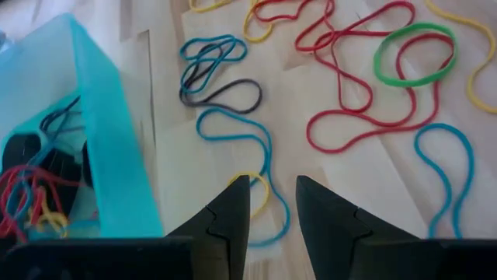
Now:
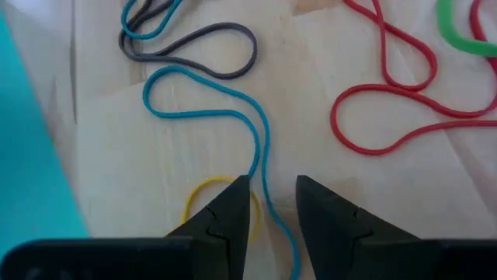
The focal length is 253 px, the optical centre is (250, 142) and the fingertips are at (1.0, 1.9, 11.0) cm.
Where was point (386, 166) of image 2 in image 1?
[341, 159]
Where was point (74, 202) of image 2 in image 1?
[156, 195]
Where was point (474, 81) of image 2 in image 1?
[398, 103]
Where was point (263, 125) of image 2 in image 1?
[267, 139]
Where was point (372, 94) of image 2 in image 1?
[332, 116]
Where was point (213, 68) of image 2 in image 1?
[236, 107]
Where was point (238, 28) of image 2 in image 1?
[249, 81]
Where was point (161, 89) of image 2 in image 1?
[206, 122]
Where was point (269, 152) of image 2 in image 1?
[272, 155]
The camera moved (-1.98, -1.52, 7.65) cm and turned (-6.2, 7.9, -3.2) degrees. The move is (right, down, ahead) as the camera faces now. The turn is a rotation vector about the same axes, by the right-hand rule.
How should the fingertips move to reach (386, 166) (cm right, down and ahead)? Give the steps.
Match in image 1: (341, 159)
Lens distortion: small
With the camera's turn undone = (341, 159) rotated by (6.2, -7.9, 3.2) degrees = (303, 135)
Disparity in x = 303 - 386 = -83 px
Pixels from centre = 303 - 250 = 53 px
Depth = (focal length * move right - pixels from centre * move ahead) / disparity = (253 * (-1.98) - 53 * 7.65) / (-83) = (-500.94 - 405.45) / (-83) = -906.39 / (-83) = 10.9 cm
Right of the camera = (x - centre x) * depth / focal length = (386 - 250) * 10.9 / 253 = 5.9 cm
Down from the camera = (y - centre y) * depth / focal length = (166 - 142) * 10.9 / 253 = 1.0 cm
Offset = (right, down, depth) - fingertips = (5.9, 1.0, 10.9) - (1.0, 1.9, 11.0) = (4.9, -0.9, -0.1) cm
Between the fingers? maybe
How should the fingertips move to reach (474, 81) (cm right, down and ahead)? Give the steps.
Match in image 1: (398, 103)
Lens distortion: small
With the camera's turn undone = (398, 103) rotated by (6.2, -7.9, 3.2) degrees = (359, 85)
Disparity in x = 359 - 474 = -115 px
Pixels from centre = 359 - 250 = 109 px
Depth = (focal length * move right - pixels from centre * move ahead) / disparity = (253 * (-1.98) - 109 * 7.65) / (-115) = (-500.94 - 833.85) / (-115) = -1334.79 / (-115) = 11.6 cm
Right of the camera ≈ 10.4 cm
Down from the camera ≈ -2.9 cm
Offset = (right, down, depth) - fingertips = (10.4, -2.9, 11.6) - (1.0, 1.9, 11.0) = (9.4, -4.8, 0.6) cm
Between the fingers? no
